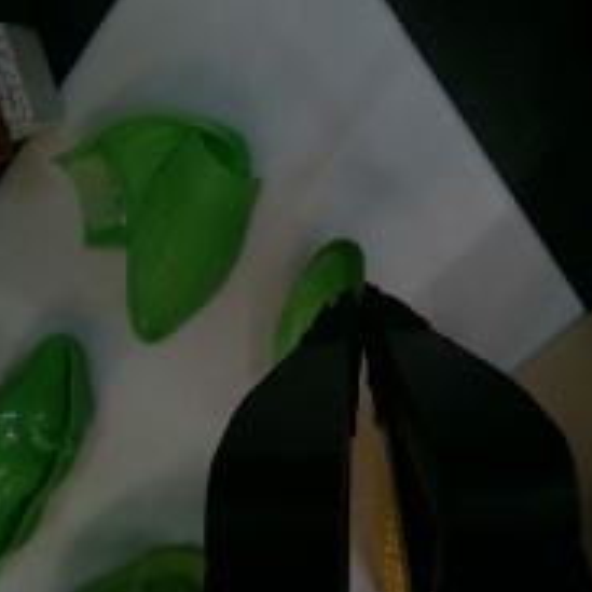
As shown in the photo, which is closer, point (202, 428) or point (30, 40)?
point (30, 40)

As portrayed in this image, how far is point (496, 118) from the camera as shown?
17.4 centimetres

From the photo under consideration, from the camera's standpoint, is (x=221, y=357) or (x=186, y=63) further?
(x=221, y=357)

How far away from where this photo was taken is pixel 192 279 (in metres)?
0.18

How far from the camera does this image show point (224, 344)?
0.631ft

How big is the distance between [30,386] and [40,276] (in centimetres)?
2.9

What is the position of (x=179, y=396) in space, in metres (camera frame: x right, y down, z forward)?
(-0.043, 0.028, 0.197)

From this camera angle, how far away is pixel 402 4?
16.5cm

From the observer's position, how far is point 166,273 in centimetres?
17.6

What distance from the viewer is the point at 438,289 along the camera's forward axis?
0.19 m

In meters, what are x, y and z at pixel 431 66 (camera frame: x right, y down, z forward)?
(0.047, -0.060, 0.169)

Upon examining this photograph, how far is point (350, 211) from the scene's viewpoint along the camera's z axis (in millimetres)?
180

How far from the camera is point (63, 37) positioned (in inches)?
6.70

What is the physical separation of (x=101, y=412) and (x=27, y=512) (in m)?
0.03

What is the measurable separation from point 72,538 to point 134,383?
57 millimetres

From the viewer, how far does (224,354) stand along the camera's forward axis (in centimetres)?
19.3

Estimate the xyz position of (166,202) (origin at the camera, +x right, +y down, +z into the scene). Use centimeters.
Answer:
(-4.3, -2.3, 17.1)

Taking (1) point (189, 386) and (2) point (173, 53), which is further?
(1) point (189, 386)

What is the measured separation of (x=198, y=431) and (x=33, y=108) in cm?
10.2

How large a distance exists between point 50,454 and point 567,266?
0.637ft

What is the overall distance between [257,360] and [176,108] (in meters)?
0.07
